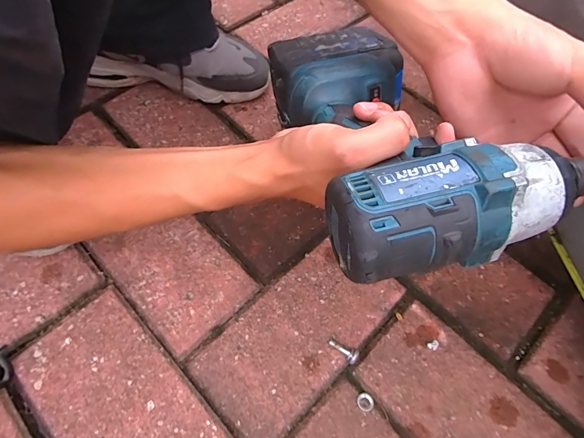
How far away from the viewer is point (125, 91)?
496mm

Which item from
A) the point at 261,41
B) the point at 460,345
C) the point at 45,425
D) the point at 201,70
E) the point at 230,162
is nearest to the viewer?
the point at 230,162

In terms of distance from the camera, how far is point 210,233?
16.05 inches

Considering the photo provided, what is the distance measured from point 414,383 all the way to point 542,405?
0.124 m

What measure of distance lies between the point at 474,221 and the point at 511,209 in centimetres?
2.0

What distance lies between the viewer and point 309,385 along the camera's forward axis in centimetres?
33.9

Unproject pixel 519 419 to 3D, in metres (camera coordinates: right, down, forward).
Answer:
(0.215, 0.190, 0.333)

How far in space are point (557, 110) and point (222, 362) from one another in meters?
0.344

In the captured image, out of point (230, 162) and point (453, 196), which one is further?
point (230, 162)

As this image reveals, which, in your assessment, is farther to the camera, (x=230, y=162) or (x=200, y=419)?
(x=200, y=419)

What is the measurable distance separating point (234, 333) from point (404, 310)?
180 millimetres

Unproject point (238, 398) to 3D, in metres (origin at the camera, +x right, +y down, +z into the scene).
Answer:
(-0.050, 0.169, 0.332)

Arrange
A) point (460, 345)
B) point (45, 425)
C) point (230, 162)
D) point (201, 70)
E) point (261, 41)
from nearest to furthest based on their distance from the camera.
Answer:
point (230, 162) < point (45, 425) < point (460, 345) < point (201, 70) < point (261, 41)

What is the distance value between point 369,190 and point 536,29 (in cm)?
14.0

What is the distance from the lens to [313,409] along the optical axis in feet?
1.096

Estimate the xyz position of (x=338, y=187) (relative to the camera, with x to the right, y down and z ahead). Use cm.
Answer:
(2.3, -1.6, 17.6)

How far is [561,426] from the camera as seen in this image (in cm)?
33.0

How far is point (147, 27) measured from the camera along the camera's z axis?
1.330 feet

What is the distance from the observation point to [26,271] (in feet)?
1.227

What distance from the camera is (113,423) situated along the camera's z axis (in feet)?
1.028

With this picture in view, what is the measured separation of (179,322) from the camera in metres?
0.360

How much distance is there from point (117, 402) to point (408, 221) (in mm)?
311
